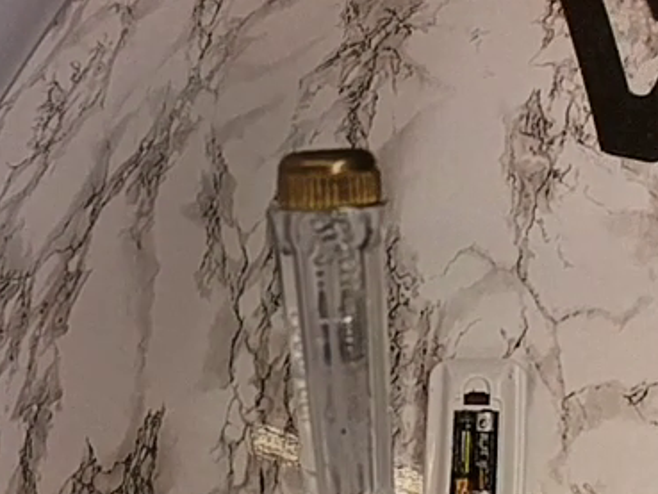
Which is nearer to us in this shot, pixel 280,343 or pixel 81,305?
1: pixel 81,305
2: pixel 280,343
2
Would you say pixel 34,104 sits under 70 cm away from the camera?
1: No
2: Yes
2
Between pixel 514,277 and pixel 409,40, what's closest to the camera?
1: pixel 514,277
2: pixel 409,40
1
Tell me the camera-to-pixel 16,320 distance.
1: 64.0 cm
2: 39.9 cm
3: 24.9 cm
2
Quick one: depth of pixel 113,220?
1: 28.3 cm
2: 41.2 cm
2
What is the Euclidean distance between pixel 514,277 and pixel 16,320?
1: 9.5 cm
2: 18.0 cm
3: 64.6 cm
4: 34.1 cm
4
